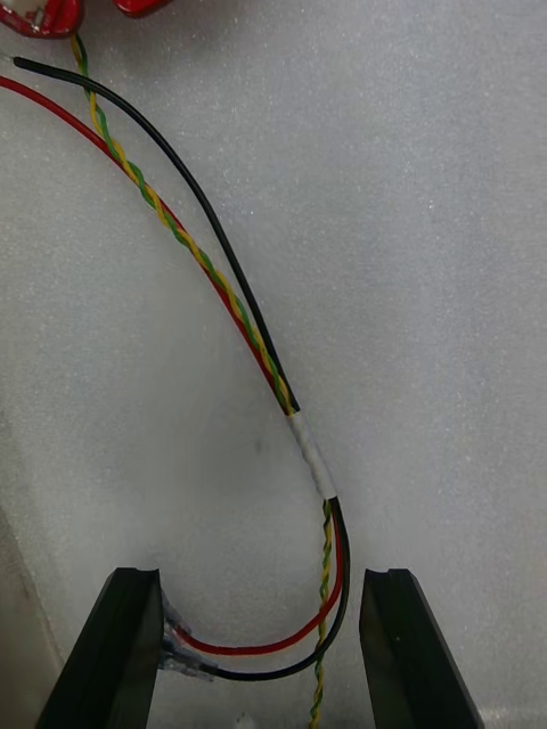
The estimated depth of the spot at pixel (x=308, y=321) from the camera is 11 centimetres.
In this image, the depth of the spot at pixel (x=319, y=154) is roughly 10 centimetres.
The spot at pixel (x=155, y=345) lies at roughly 11 centimetres from the camera.
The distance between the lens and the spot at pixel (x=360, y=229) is 10 centimetres.
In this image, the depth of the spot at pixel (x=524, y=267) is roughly 10 centimetres.
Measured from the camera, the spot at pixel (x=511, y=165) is 10 centimetres away.
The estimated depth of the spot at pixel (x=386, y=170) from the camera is 10 centimetres.
